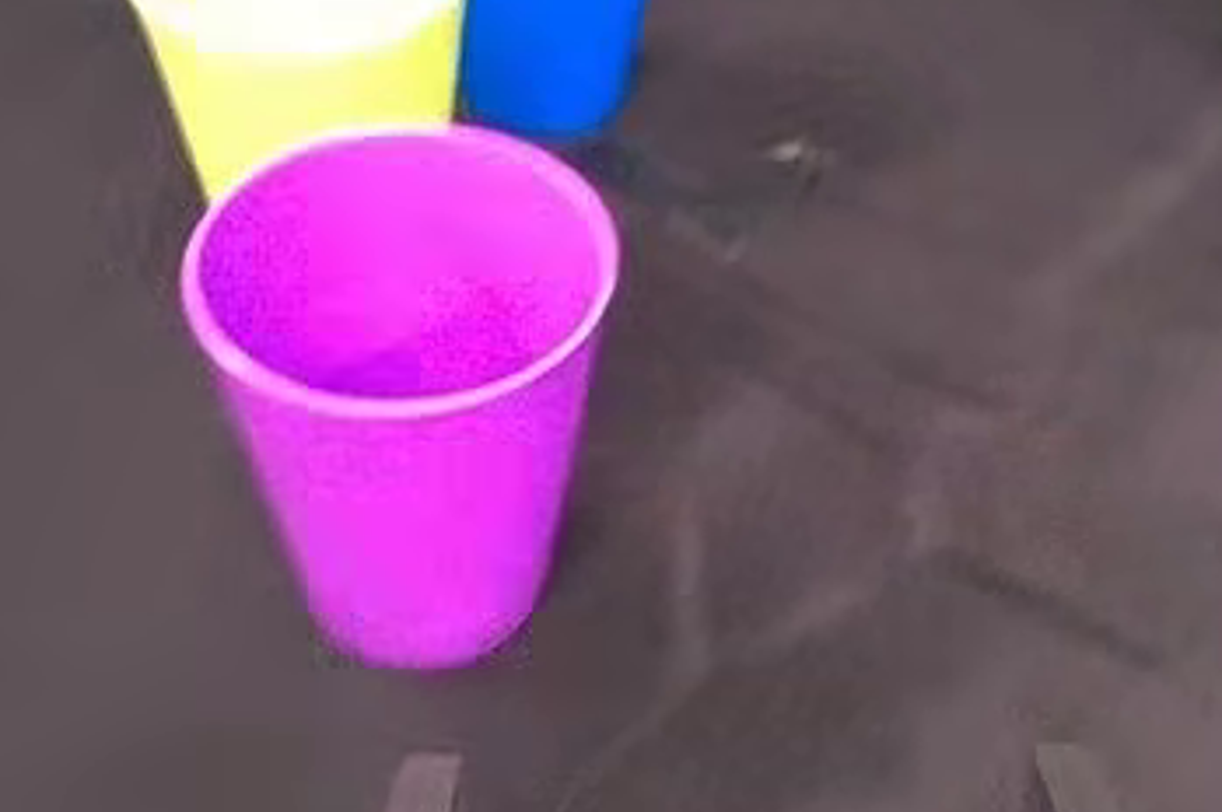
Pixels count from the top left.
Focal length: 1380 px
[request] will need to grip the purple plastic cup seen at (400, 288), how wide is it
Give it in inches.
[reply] About 2.4 in
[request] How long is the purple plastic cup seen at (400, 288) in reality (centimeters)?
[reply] About 9.1 cm
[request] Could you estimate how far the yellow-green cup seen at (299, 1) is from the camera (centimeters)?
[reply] About 28.9 cm
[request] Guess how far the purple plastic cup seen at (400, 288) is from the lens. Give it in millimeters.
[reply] About 252 mm
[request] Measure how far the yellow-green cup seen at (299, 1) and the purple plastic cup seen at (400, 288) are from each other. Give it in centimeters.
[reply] About 7.7 cm
